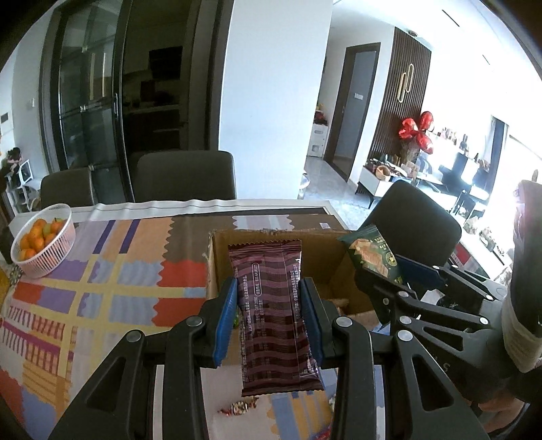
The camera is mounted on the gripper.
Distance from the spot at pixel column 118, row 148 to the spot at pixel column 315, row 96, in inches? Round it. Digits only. 56
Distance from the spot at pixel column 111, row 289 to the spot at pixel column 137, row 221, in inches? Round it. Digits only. 9
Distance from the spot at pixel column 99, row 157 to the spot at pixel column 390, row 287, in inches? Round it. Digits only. 73
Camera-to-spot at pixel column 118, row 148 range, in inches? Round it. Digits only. 45
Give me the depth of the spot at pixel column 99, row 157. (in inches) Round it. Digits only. 46
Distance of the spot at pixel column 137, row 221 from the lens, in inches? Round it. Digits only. 20
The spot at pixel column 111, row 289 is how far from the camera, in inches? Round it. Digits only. 13
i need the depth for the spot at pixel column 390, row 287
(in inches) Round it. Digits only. 5
